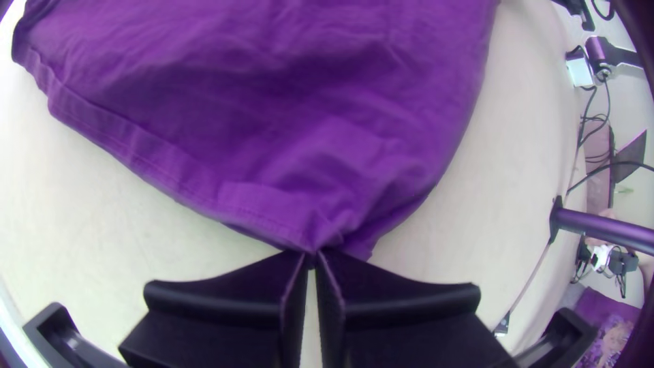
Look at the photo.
* **the spot at [371, 128] ↔ the spot at [422, 66] distance (meters):** 0.05
* **range offset the spot at [482, 216] behind the spot at [422, 66] (meters):** 0.03
* **the spot at [481, 218] z distance from camera (meters):** 0.14
* **the spot at [371, 128] depth from viewpoint (meters):** 0.11
* **the spot at [201, 97] depth from viewpoint (meters):** 0.10
* **the spot at [284, 142]–the spot at [285, 181] distance (meters):** 0.02
